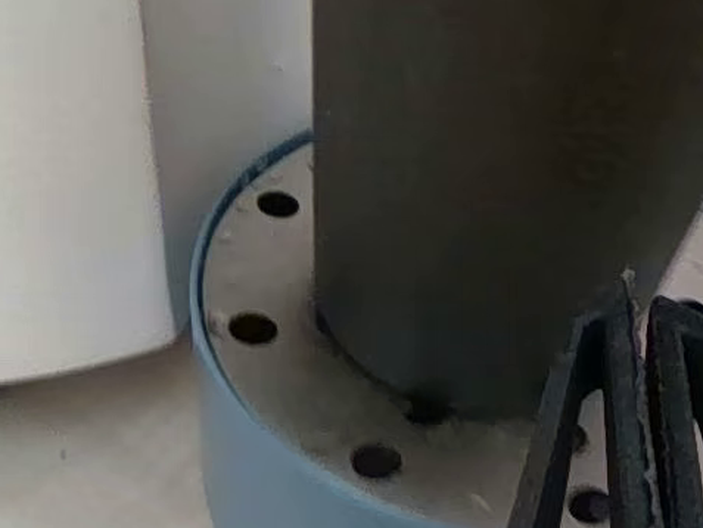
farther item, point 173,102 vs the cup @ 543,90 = Point 173,102
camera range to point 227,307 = 19.2 centimetres
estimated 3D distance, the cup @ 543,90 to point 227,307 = 8.8 centimetres
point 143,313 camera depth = 22.7 centimetres
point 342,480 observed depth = 16.5 centimetres
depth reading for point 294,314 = 19.1 centimetres
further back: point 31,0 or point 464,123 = Point 31,0
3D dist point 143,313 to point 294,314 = 5.0 centimetres
